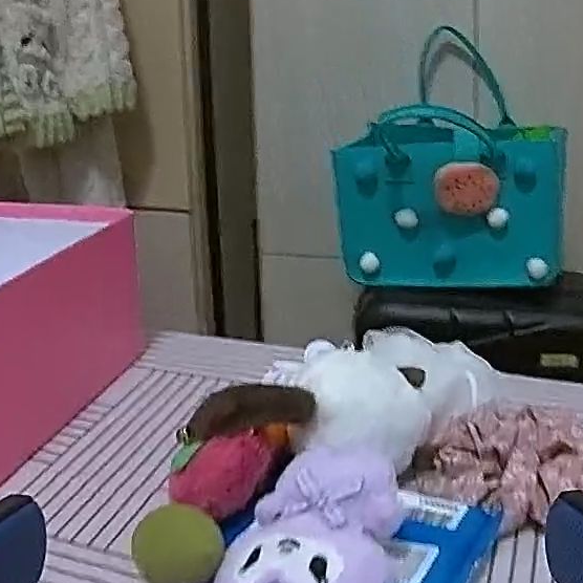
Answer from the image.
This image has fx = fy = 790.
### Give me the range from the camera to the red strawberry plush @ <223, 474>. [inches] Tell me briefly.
The estimated depth of the red strawberry plush @ <223, 474> from the camera is 13.8 inches.

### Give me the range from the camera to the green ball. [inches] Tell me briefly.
The estimated depth of the green ball from the camera is 12.6 inches.

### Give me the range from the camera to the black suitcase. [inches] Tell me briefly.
The estimated depth of the black suitcase from the camera is 39.0 inches.

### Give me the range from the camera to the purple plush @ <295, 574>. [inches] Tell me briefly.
The estimated depth of the purple plush @ <295, 574> from the camera is 11.5 inches.

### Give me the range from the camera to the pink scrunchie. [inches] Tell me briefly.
The estimated depth of the pink scrunchie from the camera is 14.8 inches.

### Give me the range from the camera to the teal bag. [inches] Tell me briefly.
The estimated depth of the teal bag from the camera is 38.4 inches.

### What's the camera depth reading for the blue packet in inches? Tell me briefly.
The blue packet appears at a camera distance of 12.8 inches.

